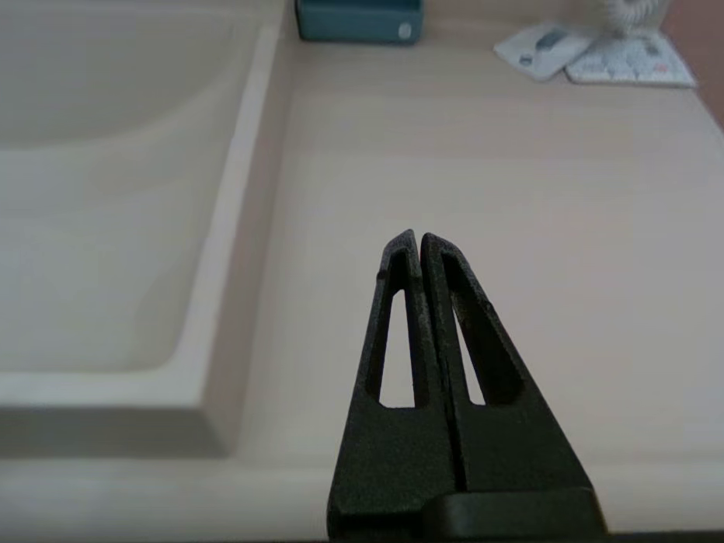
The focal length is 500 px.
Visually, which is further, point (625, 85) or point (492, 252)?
point (625, 85)

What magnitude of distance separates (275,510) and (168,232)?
0.23 metres

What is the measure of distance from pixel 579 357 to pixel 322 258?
0.17 metres

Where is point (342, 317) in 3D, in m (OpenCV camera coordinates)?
(-0.012, 0.027, 0.298)

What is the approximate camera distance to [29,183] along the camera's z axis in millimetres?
433

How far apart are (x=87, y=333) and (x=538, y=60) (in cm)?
44.3

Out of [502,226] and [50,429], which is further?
[502,226]

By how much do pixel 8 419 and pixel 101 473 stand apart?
0.168 ft

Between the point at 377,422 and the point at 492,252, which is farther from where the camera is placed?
the point at 492,252

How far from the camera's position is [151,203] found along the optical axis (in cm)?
40.2

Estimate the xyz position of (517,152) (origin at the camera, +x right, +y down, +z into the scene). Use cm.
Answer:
(12.5, -9.5, 39.1)

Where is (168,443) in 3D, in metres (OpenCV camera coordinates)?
(-0.090, 0.080, 0.235)

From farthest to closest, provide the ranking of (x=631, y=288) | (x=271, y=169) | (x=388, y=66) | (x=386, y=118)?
(x=388, y=66) > (x=386, y=118) > (x=271, y=169) > (x=631, y=288)

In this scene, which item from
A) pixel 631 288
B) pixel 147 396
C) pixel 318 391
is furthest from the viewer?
pixel 631 288

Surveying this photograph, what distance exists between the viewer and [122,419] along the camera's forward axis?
0.22m

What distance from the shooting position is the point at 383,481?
69 millimetres

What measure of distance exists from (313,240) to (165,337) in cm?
11.2

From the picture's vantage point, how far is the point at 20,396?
8.26 inches

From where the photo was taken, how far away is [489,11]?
19.50 inches

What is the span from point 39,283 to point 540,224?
36.0 cm

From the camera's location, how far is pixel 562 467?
0.07 meters

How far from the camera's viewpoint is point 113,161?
44.2cm

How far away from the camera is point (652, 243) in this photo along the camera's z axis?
337mm
